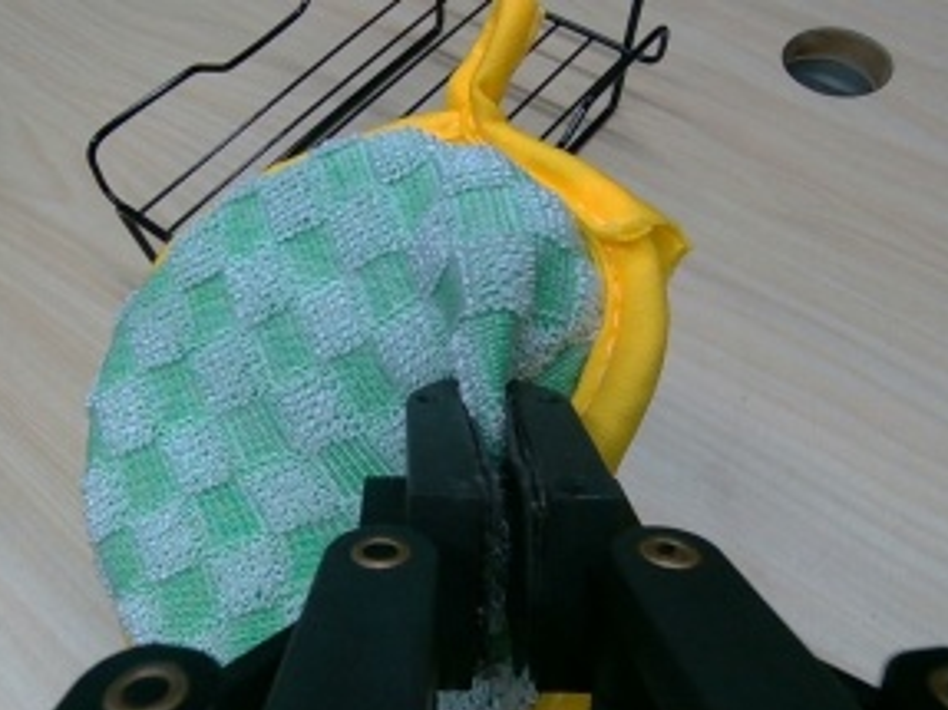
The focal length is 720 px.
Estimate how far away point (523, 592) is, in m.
0.081
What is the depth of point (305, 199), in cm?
14.1
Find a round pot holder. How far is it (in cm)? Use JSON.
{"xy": [431, 255], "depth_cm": 11.9}
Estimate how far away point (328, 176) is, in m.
0.140
